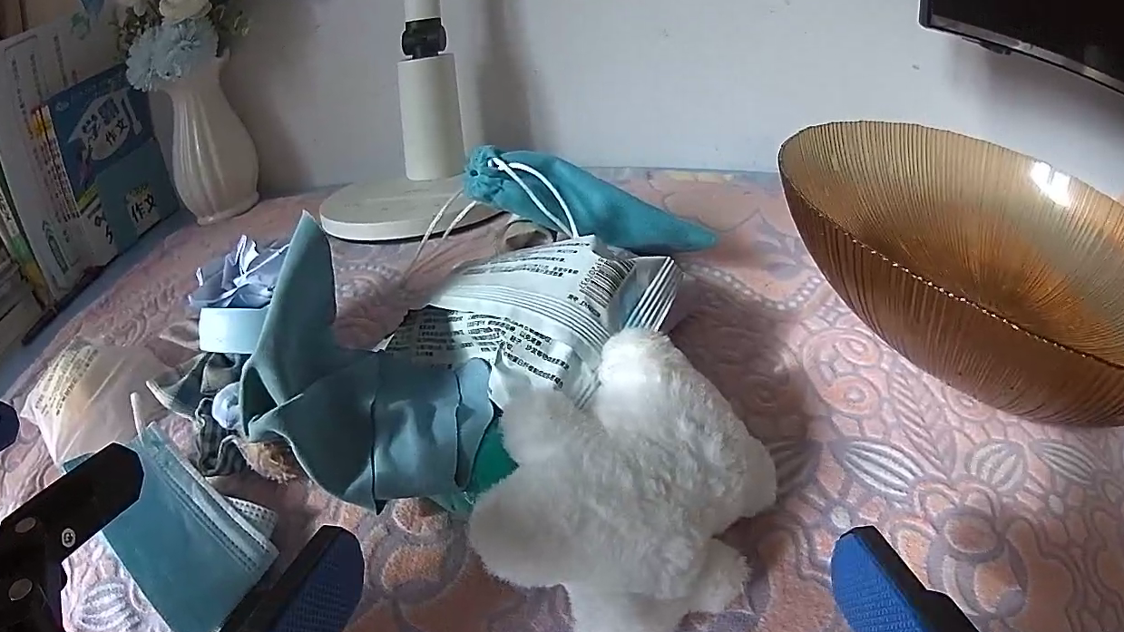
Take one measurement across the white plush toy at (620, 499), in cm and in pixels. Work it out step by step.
True span ≈ 8.5 cm
Edge pixels: (522, 395), (724, 608)
Apparent span = √((724 - 522)² + (608 - 395)²) = 294 px
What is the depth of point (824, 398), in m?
0.224
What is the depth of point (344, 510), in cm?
19.1
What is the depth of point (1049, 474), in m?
0.177
